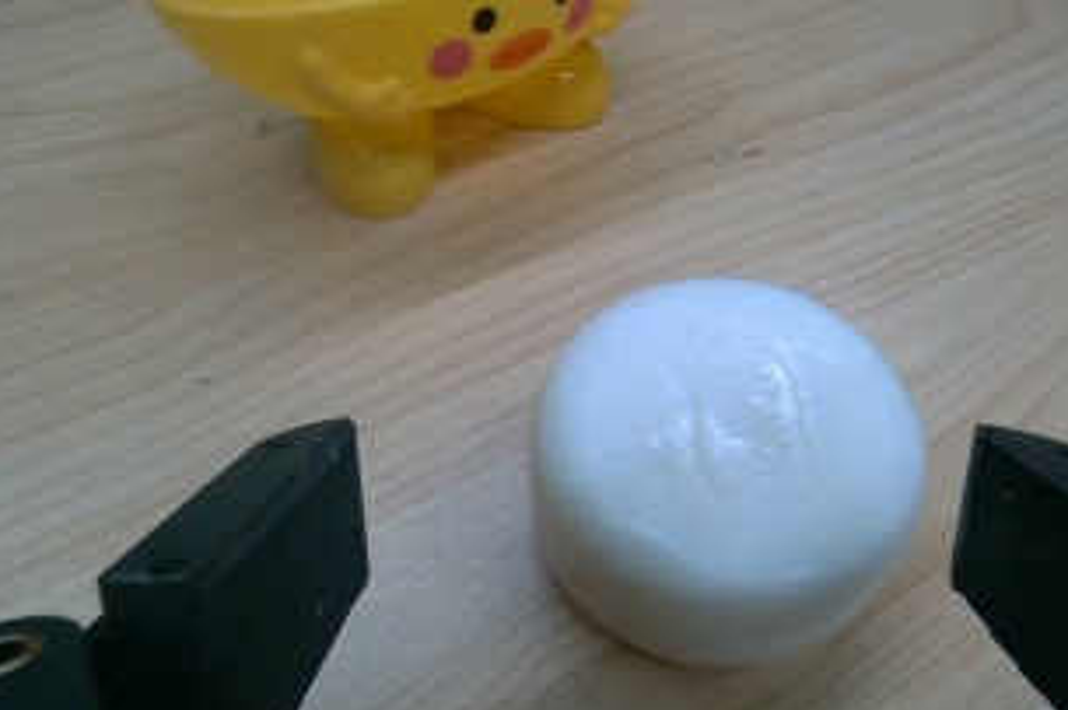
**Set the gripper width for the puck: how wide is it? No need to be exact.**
roughly 6 cm

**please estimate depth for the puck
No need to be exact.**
roughly 12 cm

